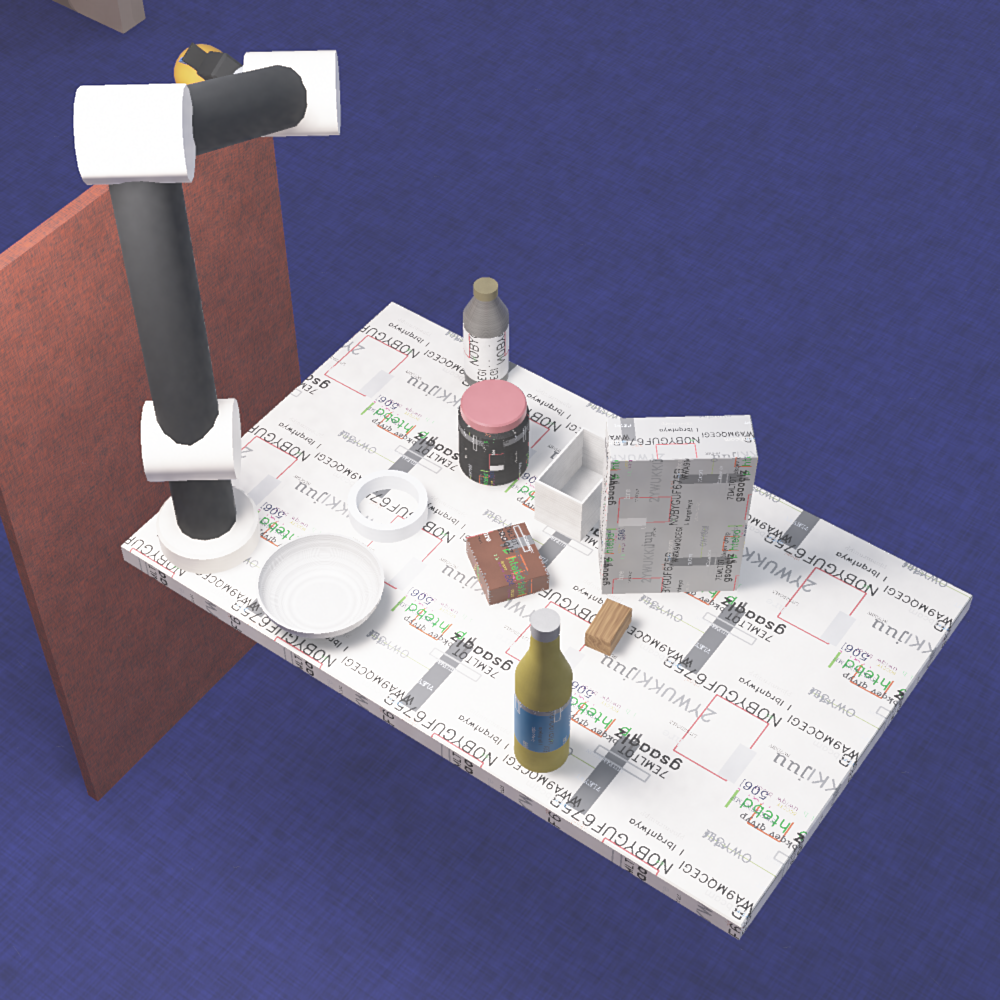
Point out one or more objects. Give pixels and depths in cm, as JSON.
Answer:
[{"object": "box", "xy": [675, 503], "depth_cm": 200.5}]

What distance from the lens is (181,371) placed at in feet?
6.314

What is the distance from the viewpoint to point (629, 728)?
6.565 ft

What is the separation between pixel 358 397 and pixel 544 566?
0.380m

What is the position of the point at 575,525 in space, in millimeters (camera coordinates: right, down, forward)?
(89, 30, 2158)

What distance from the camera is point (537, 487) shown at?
2.152 metres

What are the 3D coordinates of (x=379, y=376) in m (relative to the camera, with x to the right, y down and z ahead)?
(-0.155, -0.159, 2.356)

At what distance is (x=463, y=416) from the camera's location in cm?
217.1

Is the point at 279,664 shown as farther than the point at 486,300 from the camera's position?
Yes

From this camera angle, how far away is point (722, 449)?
1960 mm

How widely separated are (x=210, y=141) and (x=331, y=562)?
0.547 metres

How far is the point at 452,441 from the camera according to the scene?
89.83 inches

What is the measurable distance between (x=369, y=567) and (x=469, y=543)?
0.393ft

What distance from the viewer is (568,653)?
2.068 metres

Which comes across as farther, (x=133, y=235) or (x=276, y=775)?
(x=276, y=775)

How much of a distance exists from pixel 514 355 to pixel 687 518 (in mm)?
1456

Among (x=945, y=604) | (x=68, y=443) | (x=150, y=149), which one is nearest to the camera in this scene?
(x=150, y=149)

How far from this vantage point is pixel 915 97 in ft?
12.999
